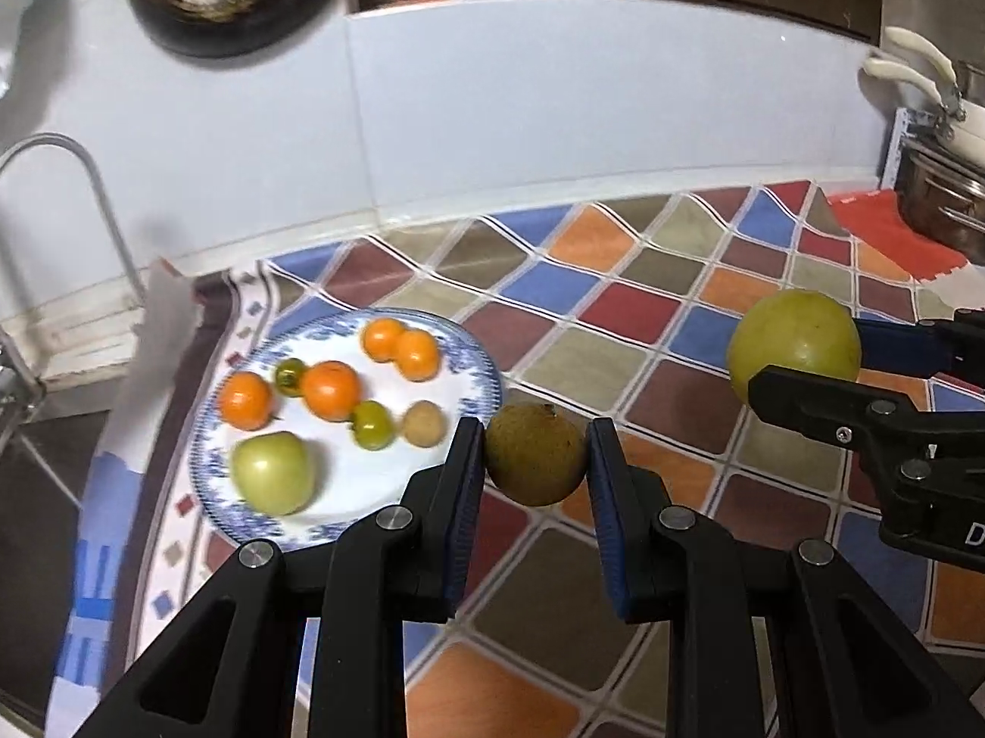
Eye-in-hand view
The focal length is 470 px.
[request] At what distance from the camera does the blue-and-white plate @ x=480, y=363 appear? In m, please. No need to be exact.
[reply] about 0.31 m
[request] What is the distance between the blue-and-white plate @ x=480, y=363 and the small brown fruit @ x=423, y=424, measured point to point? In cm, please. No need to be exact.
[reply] about 7 cm
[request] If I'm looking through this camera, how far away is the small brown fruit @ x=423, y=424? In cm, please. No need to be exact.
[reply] about 26 cm
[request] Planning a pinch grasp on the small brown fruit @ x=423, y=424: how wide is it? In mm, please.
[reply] about 27 mm
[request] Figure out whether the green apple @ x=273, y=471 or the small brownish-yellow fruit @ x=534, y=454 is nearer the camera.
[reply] the small brownish-yellow fruit
